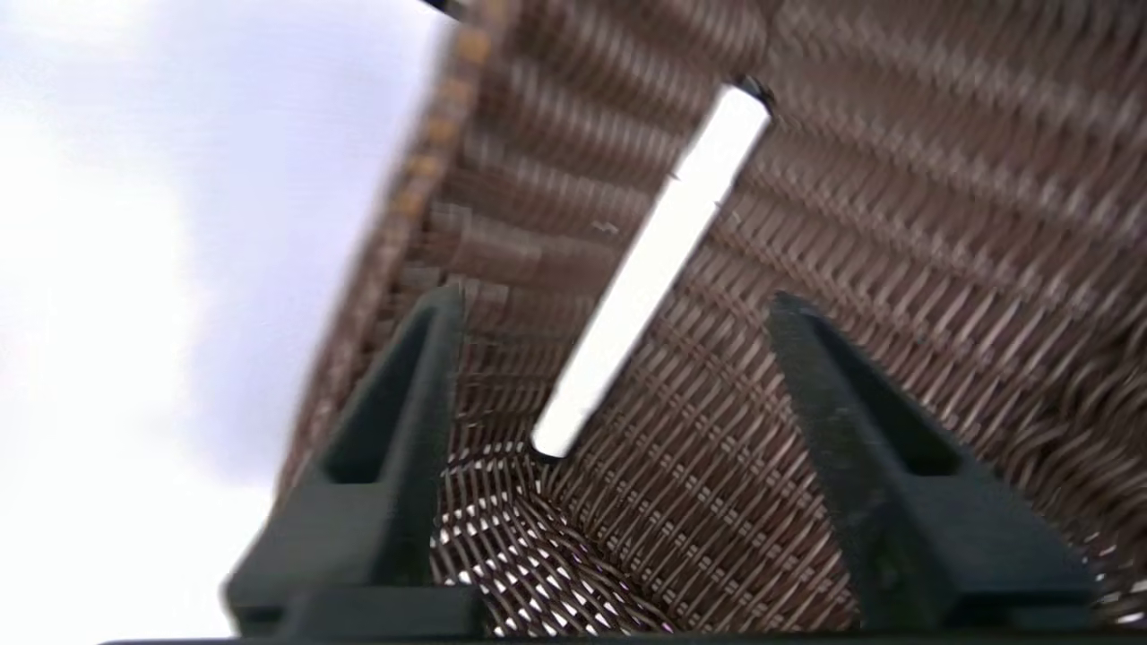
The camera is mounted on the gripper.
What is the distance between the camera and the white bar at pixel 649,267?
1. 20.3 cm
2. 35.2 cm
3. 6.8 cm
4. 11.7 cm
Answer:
1
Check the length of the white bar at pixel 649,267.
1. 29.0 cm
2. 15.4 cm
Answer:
2
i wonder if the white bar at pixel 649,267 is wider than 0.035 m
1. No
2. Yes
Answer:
1
